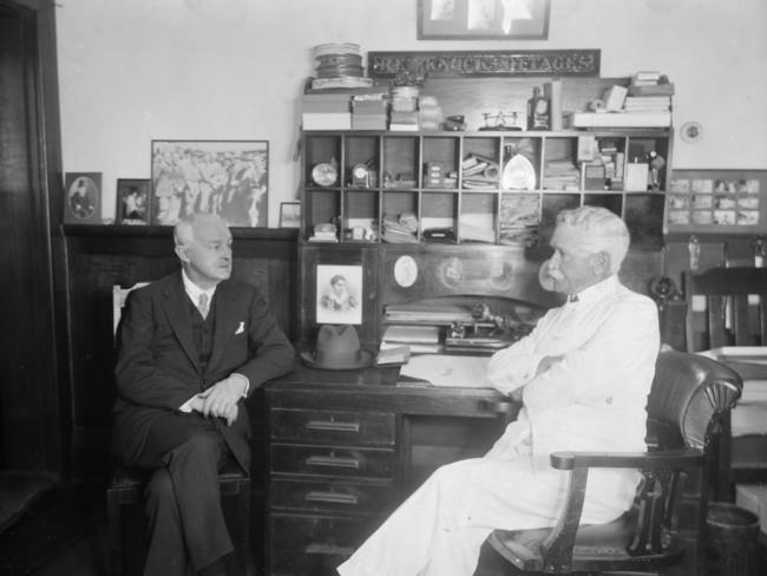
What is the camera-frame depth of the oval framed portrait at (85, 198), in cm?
416.8
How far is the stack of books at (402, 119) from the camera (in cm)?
353.1
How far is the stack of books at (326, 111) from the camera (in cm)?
356.1
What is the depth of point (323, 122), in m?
3.566
